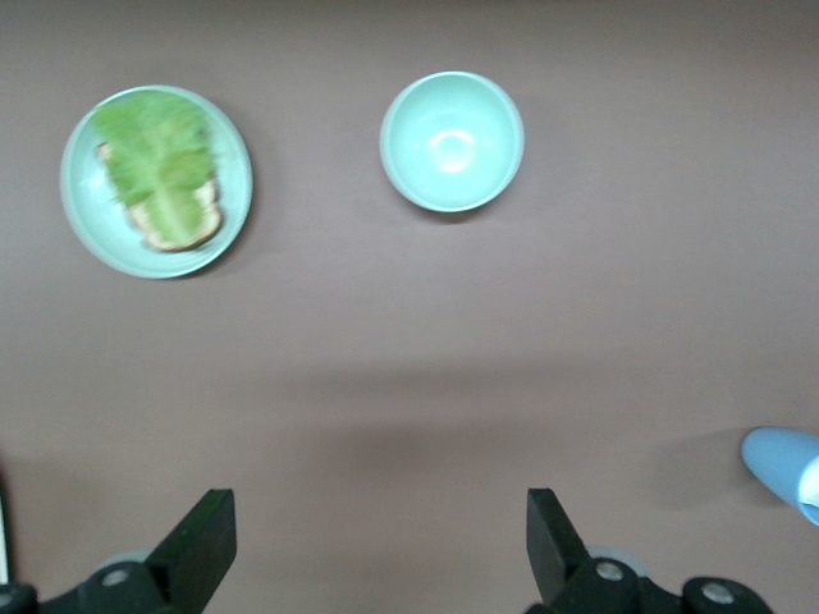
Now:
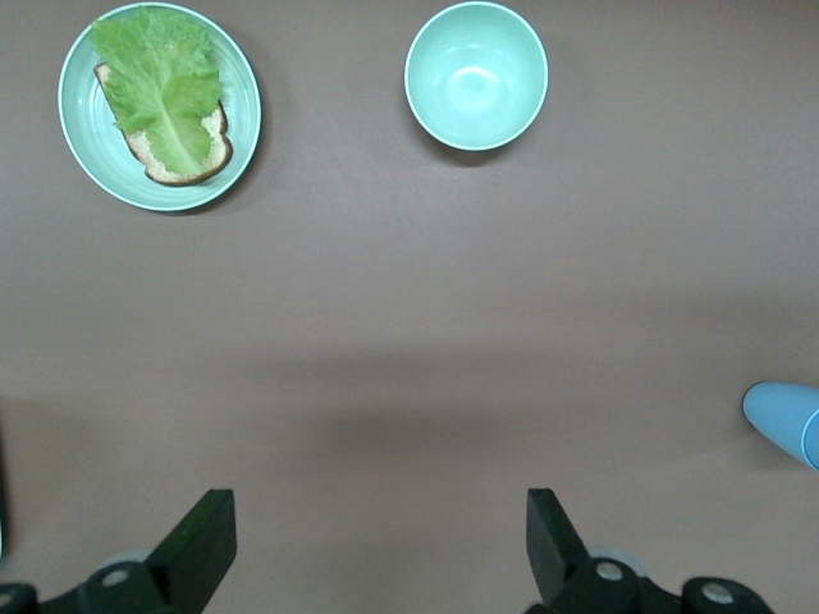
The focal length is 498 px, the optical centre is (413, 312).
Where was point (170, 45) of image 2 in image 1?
[164, 125]
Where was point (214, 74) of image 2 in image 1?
[205, 148]
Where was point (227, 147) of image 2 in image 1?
[219, 215]
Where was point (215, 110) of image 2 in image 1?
[207, 181]
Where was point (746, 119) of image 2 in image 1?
[723, 167]
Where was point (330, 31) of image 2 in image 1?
[314, 102]
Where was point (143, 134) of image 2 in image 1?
[141, 207]
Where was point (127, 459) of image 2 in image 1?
[128, 518]
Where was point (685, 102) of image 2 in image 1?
[661, 153]
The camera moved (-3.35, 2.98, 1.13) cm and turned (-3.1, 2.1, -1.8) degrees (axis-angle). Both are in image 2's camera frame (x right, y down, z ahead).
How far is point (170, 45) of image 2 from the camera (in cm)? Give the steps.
In image 1: (164, 125)
Lens distortion: small
Corrected for the turn = (164, 125) rotated by (3.1, -2.1, 1.8) degrees = (141, 81)
Disparity in y = 81 - 45 = 36 px
Pixels from centre = 81 - 312 = -231 px
Depth = (focal length × move down - pixels from centre × move ahead) / disparity = (498 × 2.98 - (-231) × 1.13) / 36 = (1484.04 - (-261.03)) / 36 = 1745.07 / 36 = 48.5 cm
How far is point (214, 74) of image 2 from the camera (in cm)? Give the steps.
In image 1: (205, 148)
Lens distortion: small
Corrected for the turn = (205, 148) rotated by (3.1, -2.1, 1.8) degrees = (185, 108)
Disparity in y = 108 - 74 = 34 px
Pixels from centre = 108 - 312 = -204 px
Depth = (focal length × move down - pixels from centre × move ahead) / disparity = (498 × 2.98 - (-204) × 1.13) / 34 = (1484.04 - (-230.52)) / 34 = 1714.56 / 34 = 50.4 cm
